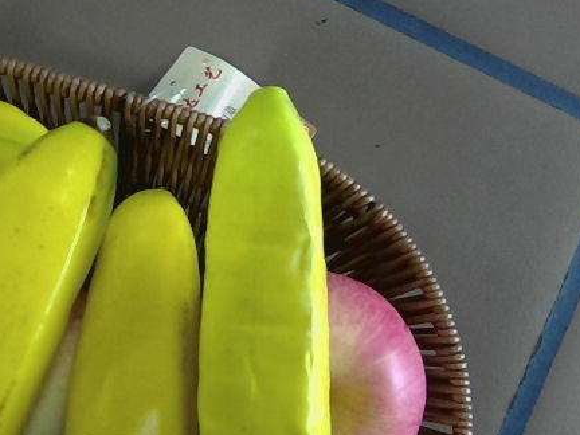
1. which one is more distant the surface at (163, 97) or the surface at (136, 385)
the surface at (163, 97)
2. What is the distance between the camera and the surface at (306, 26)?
about 288 millimeters
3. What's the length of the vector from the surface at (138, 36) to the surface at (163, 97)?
about 33 millimeters
